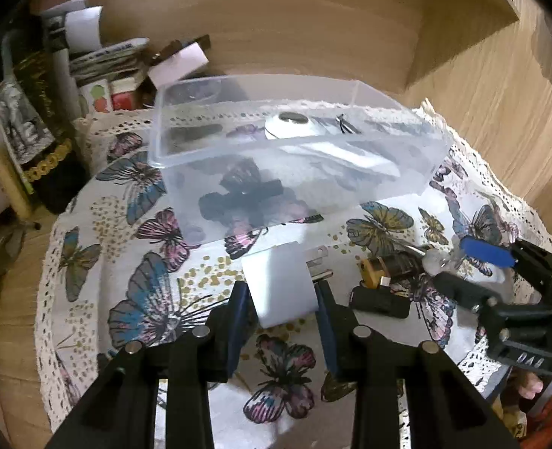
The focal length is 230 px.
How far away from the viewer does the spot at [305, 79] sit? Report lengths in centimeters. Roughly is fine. 24 cm
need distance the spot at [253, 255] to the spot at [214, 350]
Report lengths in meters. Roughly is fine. 0.05 m
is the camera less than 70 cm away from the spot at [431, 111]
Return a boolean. true
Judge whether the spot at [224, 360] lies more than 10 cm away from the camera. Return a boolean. false
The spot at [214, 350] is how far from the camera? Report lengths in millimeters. 70 mm
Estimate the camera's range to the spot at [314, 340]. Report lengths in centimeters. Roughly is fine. 12 cm
